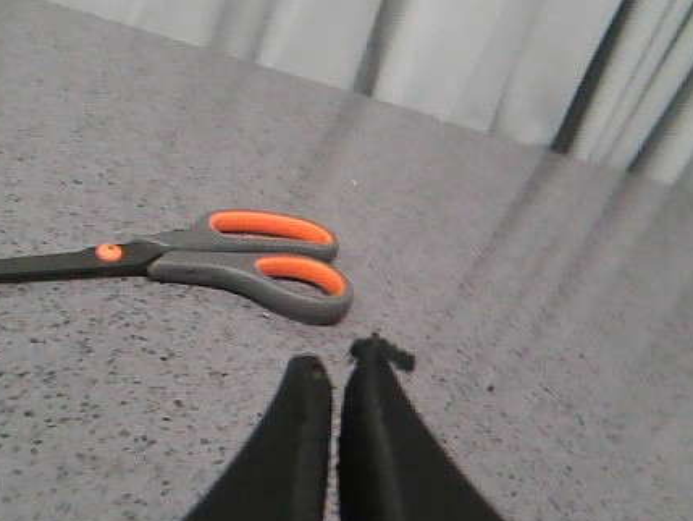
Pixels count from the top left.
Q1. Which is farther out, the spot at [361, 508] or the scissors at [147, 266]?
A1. the scissors at [147, 266]

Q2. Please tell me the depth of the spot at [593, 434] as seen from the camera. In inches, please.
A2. 14.3 inches

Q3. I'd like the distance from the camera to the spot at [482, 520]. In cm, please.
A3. 7.7 centimetres

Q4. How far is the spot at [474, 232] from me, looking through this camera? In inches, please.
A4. 20.2 inches

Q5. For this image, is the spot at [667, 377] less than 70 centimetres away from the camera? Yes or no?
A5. yes

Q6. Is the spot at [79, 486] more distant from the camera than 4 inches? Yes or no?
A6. yes

